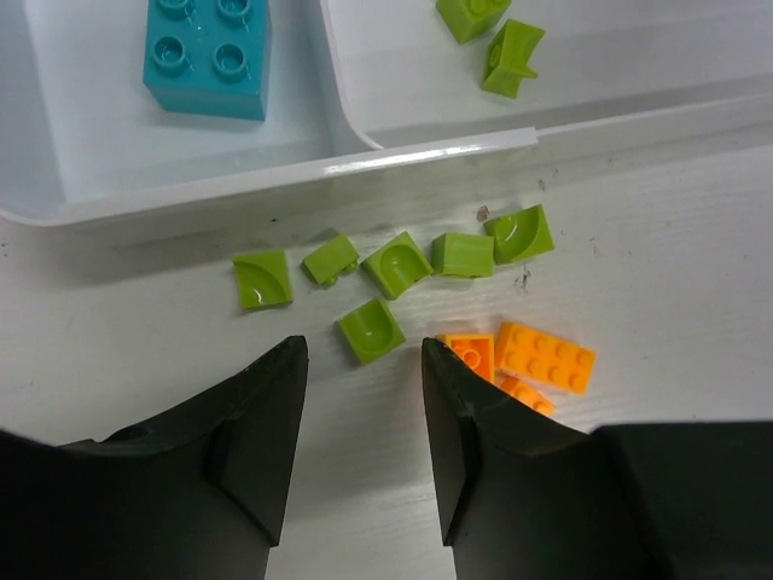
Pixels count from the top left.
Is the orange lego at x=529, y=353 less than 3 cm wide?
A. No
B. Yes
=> B
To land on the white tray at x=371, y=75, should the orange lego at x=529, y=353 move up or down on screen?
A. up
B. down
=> A
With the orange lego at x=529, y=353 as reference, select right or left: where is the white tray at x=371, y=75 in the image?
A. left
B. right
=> A
